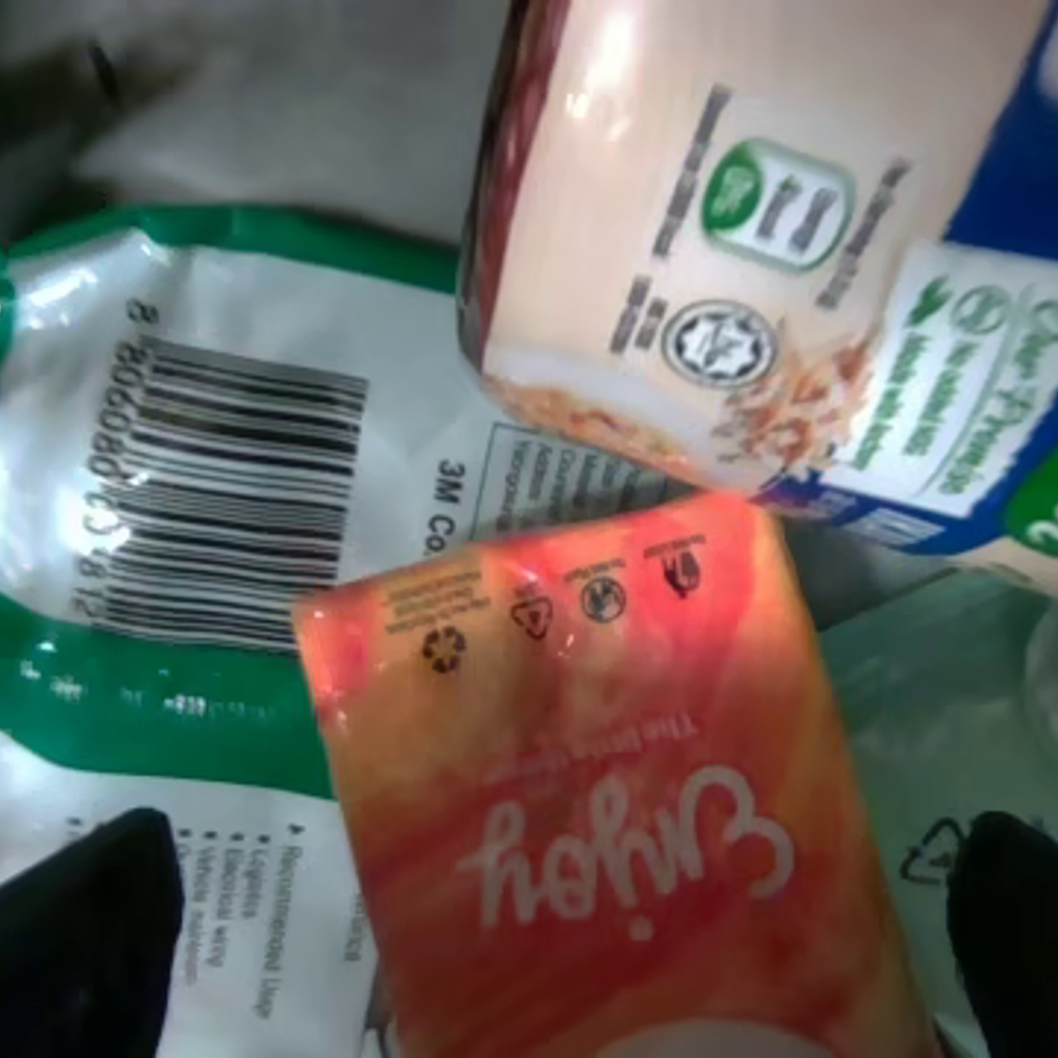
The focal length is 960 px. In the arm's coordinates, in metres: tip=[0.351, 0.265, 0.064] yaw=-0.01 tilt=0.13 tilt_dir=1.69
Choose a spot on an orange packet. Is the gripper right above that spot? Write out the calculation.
Orange packet: pixel (595, 794)
Where the gripper would land: (548, 868)
Offset right in the image ≈ 0.005 m
Offset up in the image ≈ 0.009 m
Image right, in the arm's axes = (cos(yaw), sin(yaw)) = (cos(-0.01), sin(-0.01)) = (1.000, -0.010)
Image up, in the arm's axes = (-sin(yaw), cos(yaw)) = (0.010, 1.000)
Move = offset right × image right + offset up × image up = 0.005 × (1.000, -0.010) + 0.009 × (0.010, 1.000) = (0.005, 0.009) m
Goal = tip + move = (0.351, 0.265) + (0.005, 0.009) = (0.356, 0.274) m
Length of the move = √(0.005² + 0.009²) = 0.010 m
Lined up (within 0.02 m)? 0.010 < 0.02, so yes
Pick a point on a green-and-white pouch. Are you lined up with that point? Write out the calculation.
Green-and-white pouch: pixel (168, 501)
Where the gripper would land: (548, 868)
Offset right in the image ≈ -0.047 m
Offset up in the image ≈ 0.029 m
Image right, in the arm's axes = (cos(yaw), sin(yaw)) = (cos(-0.01), sin(-0.01)) = (1.000, -0.010)
Image up, in the arm's axes = (-sin(yaw), cos(yaw)) = (0.010, 1.000)
Move = offset right × image right + offset up × image up = -0.047 × (1.000, -0.010) + 0.029 × (0.010, 1.000) = (-0.047, 0.029) m
Goal = tip + move = (0.351, 0.265) + (-0.047, 0.029) = (0.304, 0.294) m
Length of the move = √((-0.047)² + 0.029²) = 0.055 m
Lined up (within 0.02 m)? 0.055 ≥ 0.02, so no
